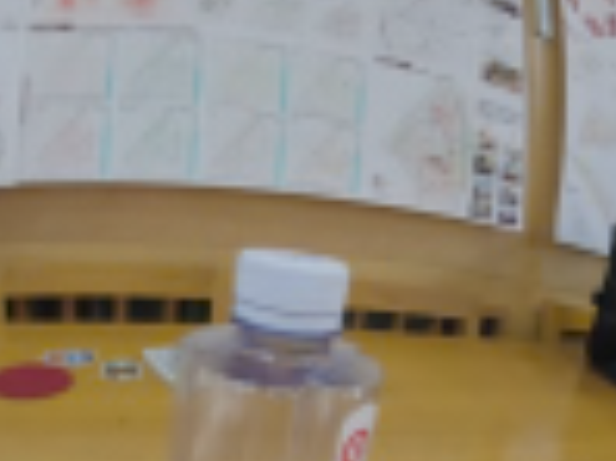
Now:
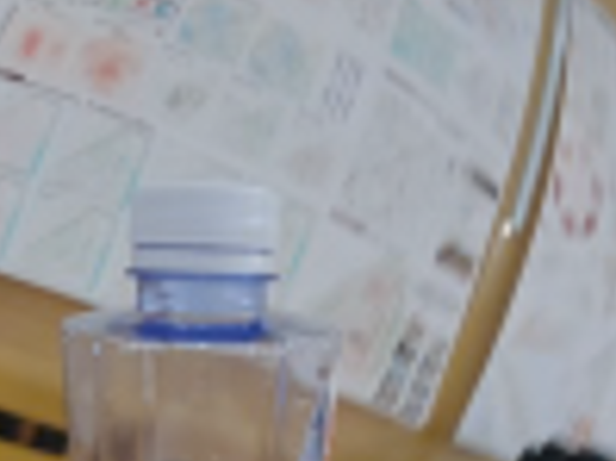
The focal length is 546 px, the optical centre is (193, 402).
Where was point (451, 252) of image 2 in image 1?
[495, 69]
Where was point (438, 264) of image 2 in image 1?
[487, 82]
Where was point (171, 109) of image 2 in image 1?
[207, 11]
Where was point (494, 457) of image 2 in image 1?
[596, 252]
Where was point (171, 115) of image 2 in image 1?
[208, 15]
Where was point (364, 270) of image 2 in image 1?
[423, 101]
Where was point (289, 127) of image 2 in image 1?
out of view
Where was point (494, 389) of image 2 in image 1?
[578, 188]
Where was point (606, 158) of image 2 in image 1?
out of view
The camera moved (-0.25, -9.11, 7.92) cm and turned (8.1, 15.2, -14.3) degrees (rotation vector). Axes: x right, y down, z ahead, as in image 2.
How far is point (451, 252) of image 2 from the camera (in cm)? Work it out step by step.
In image 1: (495, 69)
Lens distortion: too large to triangulate
Depth by eye ~ 79.7 cm
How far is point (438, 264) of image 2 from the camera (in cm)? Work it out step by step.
In image 1: (487, 82)
Lens distortion: too large to triangulate
Depth by eye ~ 79.5 cm
